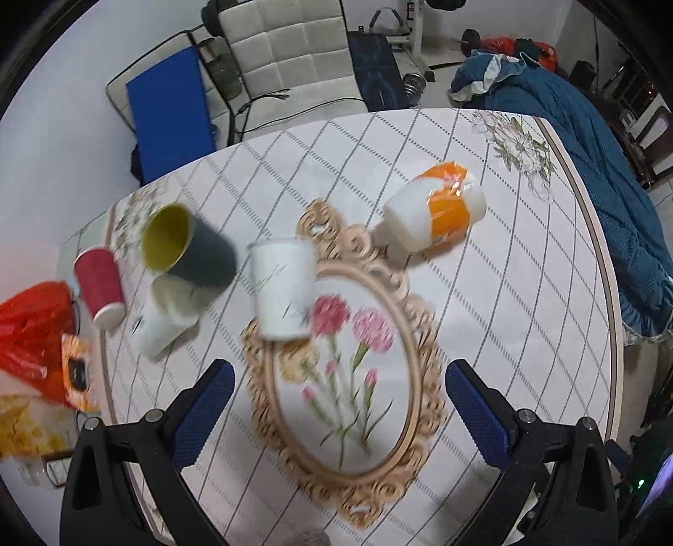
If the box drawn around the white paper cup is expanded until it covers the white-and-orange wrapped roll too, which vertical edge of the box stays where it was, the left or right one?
left
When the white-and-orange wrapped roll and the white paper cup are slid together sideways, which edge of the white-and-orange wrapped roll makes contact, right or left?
left
